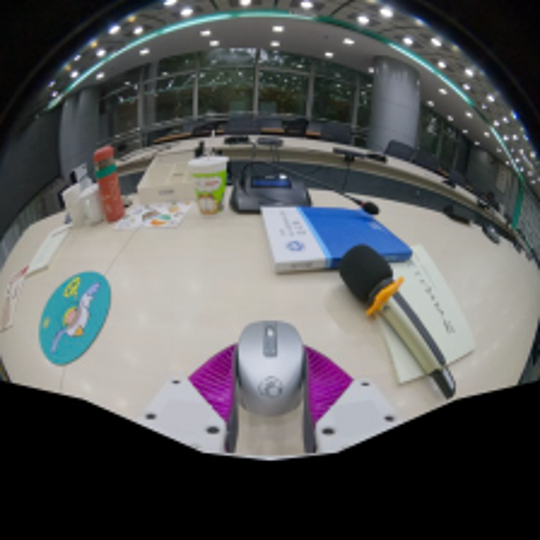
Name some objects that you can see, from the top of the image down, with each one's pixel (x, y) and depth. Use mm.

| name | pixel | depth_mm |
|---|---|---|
| black microphone | [348, 155] | 1390 |
| paper cup | [208, 177] | 407 |
| beige box | [167, 179] | 543 |
| black conference microphone | [367, 206] | 459 |
| black microphone | [372, 208] | 456 |
| red bottle | [109, 210] | 443 |
| white paper sheet | [165, 215] | 491 |
| blue and white book | [300, 237] | 383 |
| black conference microphone | [367, 276] | 260 |
| white paper sheet | [425, 288] | 317 |

